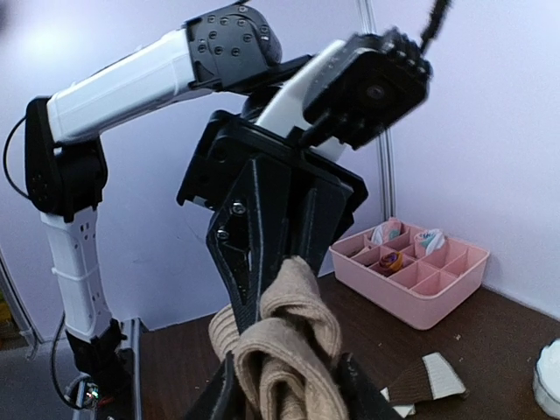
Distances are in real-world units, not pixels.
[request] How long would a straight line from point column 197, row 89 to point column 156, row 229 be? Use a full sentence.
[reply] The distance of point column 197, row 89 from point column 156, row 229 is about 46.1cm.
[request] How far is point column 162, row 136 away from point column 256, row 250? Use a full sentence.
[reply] The real-world distance between point column 162, row 136 and point column 256, row 250 is approximately 53.5cm.
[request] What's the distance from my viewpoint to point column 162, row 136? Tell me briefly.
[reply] The depth of point column 162, row 136 is 56.7cm.
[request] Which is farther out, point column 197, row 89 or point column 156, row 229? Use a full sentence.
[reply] Of point column 197, row 89 and point column 156, row 229, the more distant from the viewpoint is point column 156, row 229.
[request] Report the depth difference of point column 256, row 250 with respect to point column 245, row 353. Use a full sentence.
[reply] Point column 256, row 250 sits deeper in the scene than point column 245, row 353, by 4.6cm.
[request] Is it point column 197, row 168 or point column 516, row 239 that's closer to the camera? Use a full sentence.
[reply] In the depth comparison of point column 197, row 168 and point column 516, row 239, the closer one is point column 197, row 168.
